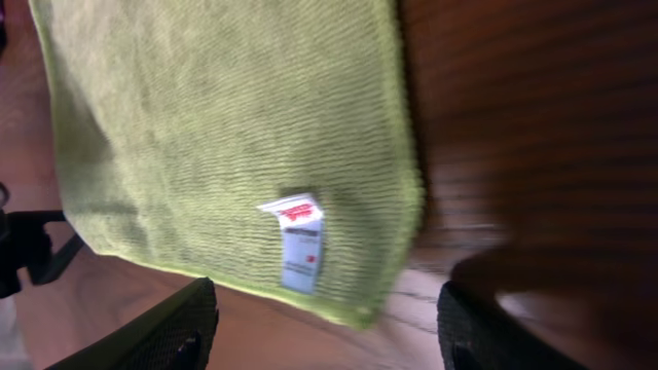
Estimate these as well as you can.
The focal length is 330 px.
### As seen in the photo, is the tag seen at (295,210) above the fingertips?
Yes.

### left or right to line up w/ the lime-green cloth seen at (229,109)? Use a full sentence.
From the hand's current position, the lime-green cloth is to the left.

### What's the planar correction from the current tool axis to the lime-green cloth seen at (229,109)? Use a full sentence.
To line the gripper up with the lime-green cloth seen at (229,109) in its own frame, it should move 0.040 m left and 0.042 m up.

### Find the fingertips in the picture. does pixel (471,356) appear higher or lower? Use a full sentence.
Pixel (471,356) is lower in the picture.

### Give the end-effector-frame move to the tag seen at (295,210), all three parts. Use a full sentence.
Along the gripper's own axes, the tag is offset from the fingertips by 0.011 m left, 0.012 m up and 0.034 m forward.

